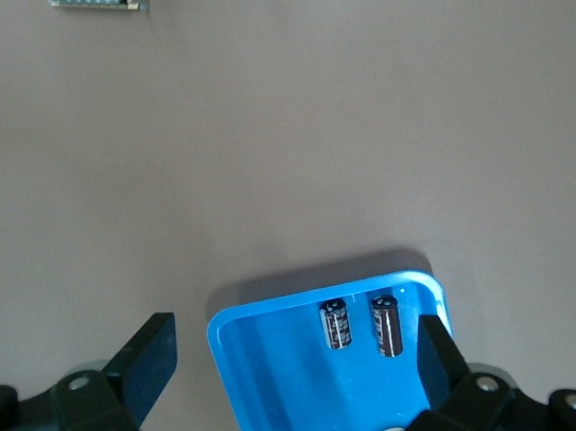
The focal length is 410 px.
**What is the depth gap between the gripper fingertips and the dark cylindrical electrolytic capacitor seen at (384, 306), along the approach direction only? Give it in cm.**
approximately 27.3 cm

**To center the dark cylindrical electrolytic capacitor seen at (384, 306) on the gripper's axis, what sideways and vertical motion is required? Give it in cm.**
right: 7.7 cm, then down: 9.8 cm

